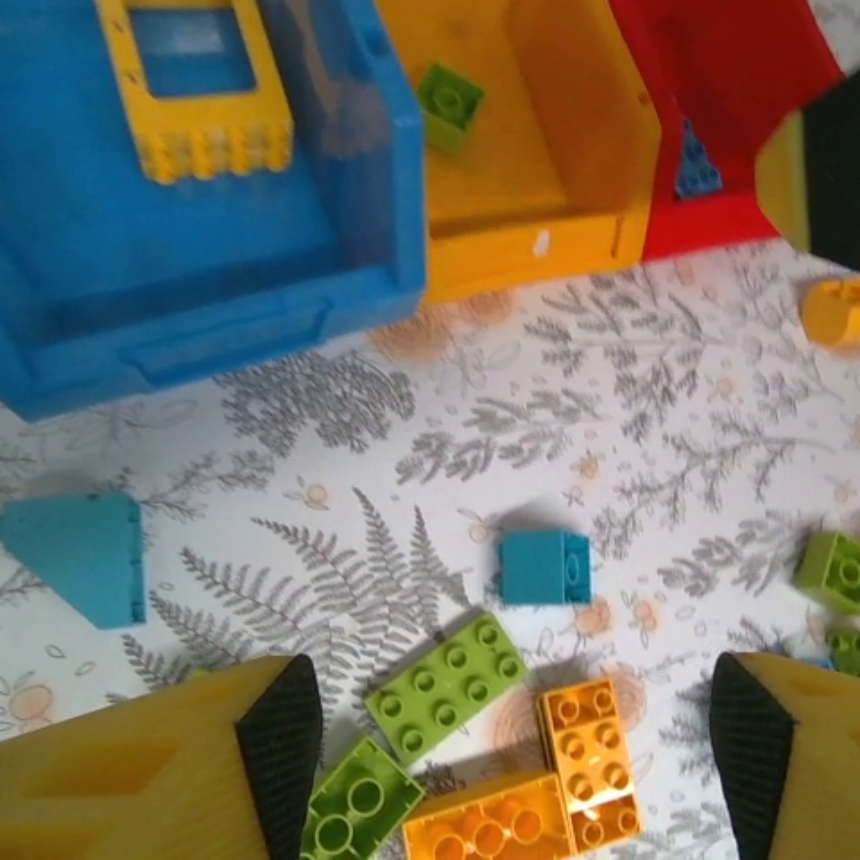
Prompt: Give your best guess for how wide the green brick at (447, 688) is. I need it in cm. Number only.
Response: 3.1

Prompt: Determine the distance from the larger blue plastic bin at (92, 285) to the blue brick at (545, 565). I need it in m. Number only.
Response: 0.222

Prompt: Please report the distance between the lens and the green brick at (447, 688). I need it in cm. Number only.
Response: 28.5

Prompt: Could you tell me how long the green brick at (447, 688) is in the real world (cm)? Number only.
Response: 6.2

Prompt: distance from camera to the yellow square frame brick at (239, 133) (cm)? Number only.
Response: 29.6

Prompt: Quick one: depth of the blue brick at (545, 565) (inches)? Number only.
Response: 11.6

